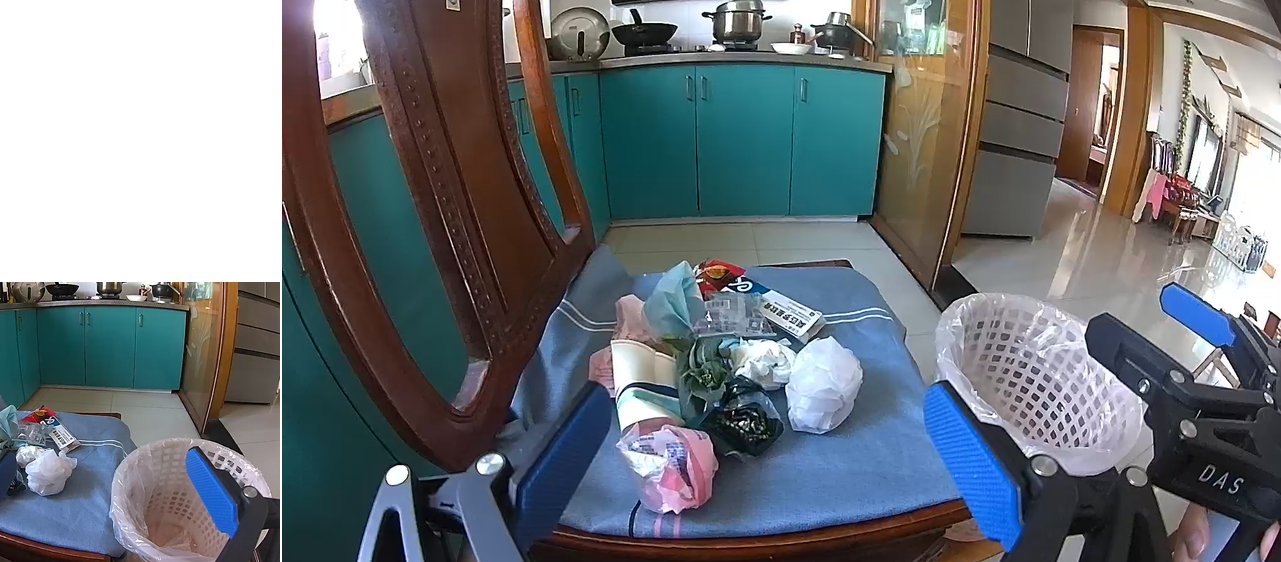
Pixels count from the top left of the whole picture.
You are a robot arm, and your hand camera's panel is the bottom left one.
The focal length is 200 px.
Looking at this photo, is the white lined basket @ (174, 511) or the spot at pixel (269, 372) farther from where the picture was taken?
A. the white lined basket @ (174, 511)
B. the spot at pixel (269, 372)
B

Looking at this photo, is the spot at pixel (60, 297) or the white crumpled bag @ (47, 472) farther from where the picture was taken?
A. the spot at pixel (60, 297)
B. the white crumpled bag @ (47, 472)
A

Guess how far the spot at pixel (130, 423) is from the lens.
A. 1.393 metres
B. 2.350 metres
A

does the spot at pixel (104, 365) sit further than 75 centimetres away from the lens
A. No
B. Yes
B

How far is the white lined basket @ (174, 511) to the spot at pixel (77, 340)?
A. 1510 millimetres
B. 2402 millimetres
A

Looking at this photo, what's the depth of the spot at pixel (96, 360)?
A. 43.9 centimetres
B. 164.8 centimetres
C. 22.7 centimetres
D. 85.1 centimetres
B

